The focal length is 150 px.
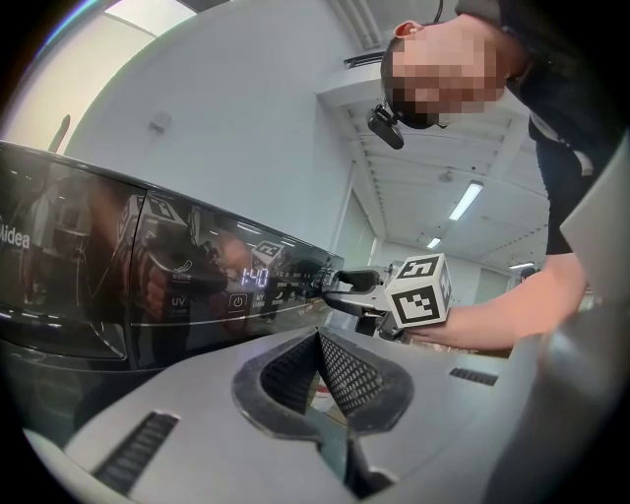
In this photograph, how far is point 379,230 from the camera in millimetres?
4803

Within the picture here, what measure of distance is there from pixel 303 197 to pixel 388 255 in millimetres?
5055

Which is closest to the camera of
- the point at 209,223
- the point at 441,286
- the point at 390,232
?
the point at 209,223

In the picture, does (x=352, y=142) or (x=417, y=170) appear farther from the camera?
(x=417, y=170)

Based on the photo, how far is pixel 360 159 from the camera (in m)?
2.032

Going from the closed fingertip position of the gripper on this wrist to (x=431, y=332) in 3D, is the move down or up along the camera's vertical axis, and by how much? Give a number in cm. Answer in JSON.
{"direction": "down", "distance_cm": 5.7}

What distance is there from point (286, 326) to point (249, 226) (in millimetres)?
153

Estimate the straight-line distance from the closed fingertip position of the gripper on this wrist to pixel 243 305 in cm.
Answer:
8.6

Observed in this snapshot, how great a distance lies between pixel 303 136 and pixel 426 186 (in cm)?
239.8

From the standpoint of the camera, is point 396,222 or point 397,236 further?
point 397,236

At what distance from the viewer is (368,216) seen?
3.836 meters

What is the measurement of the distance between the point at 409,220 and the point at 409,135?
2.756m

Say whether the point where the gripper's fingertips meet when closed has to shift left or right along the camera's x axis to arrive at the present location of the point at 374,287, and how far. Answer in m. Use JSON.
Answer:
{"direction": "right", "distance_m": 0.088}

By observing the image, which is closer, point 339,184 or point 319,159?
point 319,159

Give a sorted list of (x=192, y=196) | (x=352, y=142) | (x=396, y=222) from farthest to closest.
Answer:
(x=396, y=222) → (x=352, y=142) → (x=192, y=196)

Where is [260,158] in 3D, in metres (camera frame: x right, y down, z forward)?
(-0.379, -0.646, 0.885)

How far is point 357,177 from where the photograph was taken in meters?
2.401

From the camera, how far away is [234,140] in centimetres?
70.2

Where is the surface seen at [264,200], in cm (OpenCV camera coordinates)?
(-37.2, -38.2, 101.1)

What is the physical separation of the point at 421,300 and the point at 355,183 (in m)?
2.851

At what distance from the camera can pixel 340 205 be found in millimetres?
2023

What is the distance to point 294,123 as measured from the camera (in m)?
1.016

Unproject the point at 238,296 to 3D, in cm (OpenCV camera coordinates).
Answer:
(-7.5, 4.3, 13.2)

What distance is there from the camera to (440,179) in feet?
4.916

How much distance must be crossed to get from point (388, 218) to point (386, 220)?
6.64 inches

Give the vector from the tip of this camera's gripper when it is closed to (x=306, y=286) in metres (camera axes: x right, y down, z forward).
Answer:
(-0.023, 0.002, 0.126)

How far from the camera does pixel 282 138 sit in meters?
0.968
